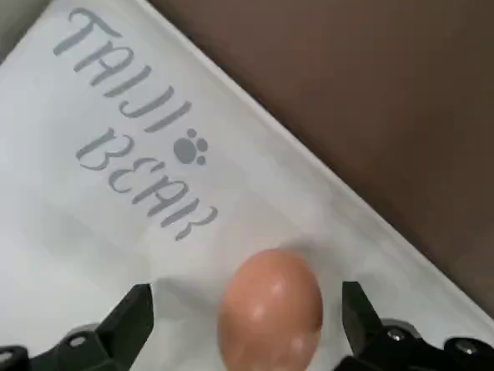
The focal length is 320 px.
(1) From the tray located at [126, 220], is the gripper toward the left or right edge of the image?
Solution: right
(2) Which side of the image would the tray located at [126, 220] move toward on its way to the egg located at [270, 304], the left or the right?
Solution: right
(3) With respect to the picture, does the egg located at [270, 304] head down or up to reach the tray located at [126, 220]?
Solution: up
